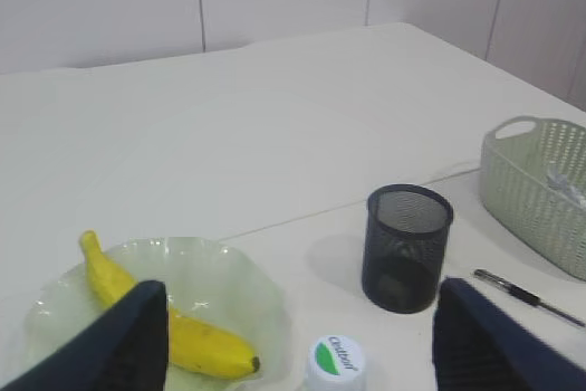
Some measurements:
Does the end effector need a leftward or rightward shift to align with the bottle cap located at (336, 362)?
right
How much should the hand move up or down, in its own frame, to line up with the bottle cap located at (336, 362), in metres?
down: 0.125
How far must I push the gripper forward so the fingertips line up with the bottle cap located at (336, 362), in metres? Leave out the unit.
0.135
